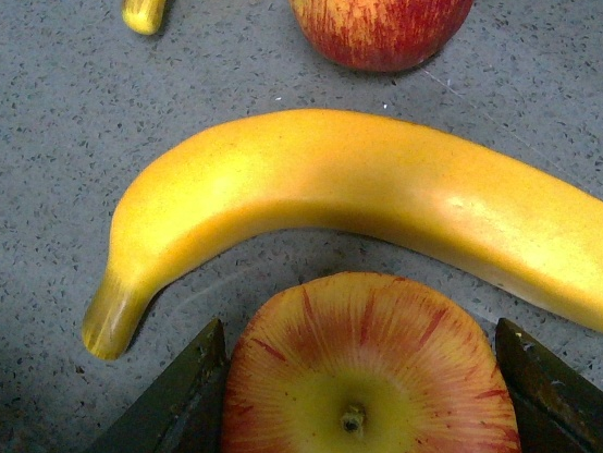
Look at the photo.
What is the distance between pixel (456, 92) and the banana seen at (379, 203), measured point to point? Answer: 3.1 inches
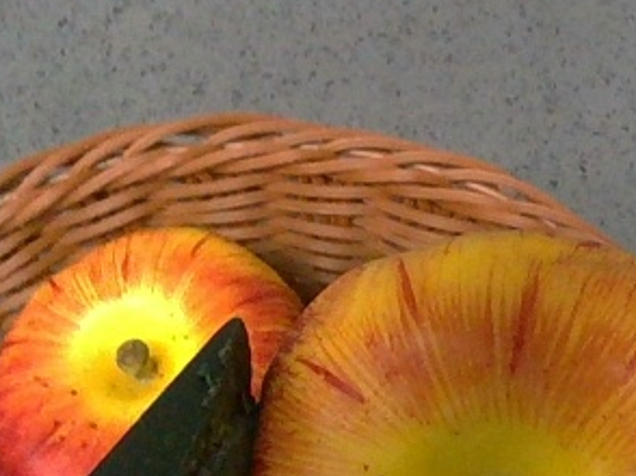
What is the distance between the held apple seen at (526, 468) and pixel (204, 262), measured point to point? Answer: 4.4 inches
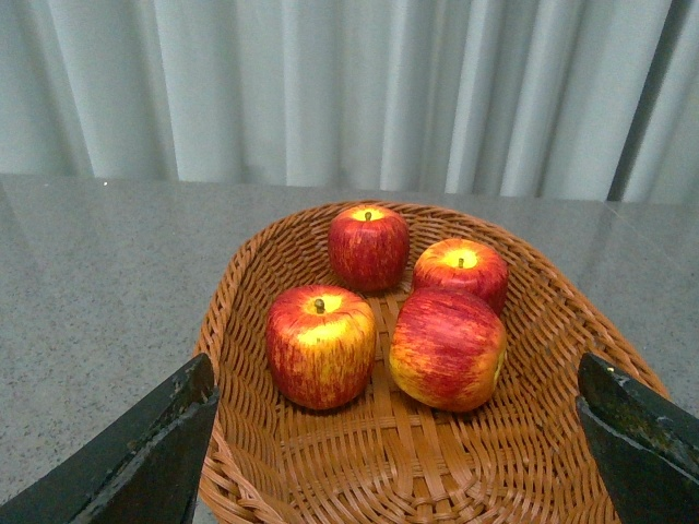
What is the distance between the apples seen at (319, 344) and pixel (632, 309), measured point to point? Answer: 12.6 inches
